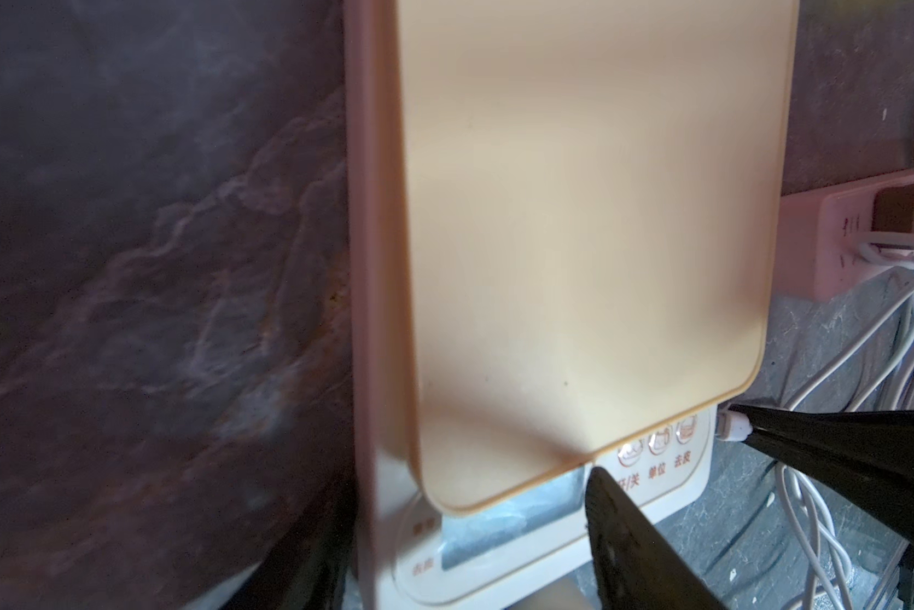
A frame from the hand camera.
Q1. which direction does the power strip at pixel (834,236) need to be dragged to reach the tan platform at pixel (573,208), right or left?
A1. left

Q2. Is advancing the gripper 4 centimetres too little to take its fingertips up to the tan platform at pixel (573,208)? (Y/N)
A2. N.

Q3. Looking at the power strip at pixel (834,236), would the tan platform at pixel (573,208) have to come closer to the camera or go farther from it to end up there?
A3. farther

